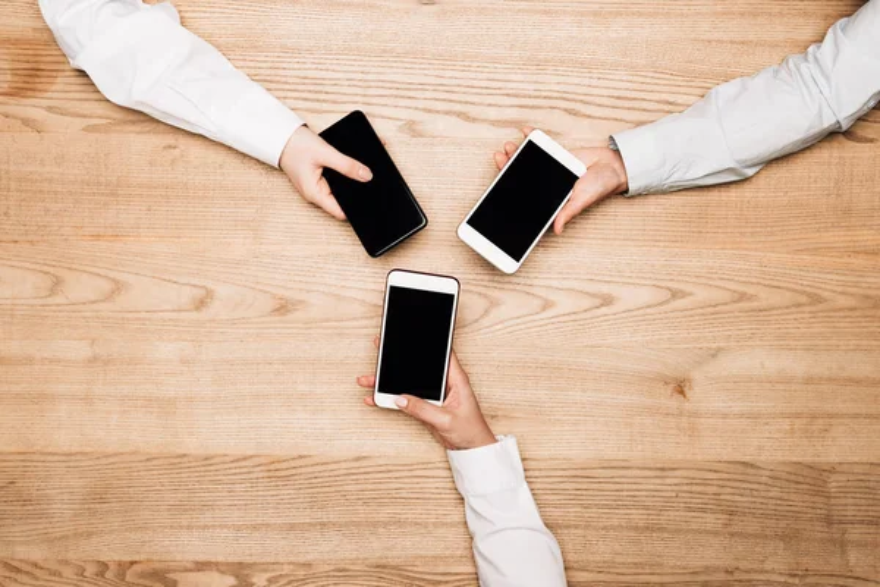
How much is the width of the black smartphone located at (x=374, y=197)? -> roughly 7.1 cm
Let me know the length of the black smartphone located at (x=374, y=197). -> roughly 14.1 cm
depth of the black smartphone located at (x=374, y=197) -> roughly 108.8 cm
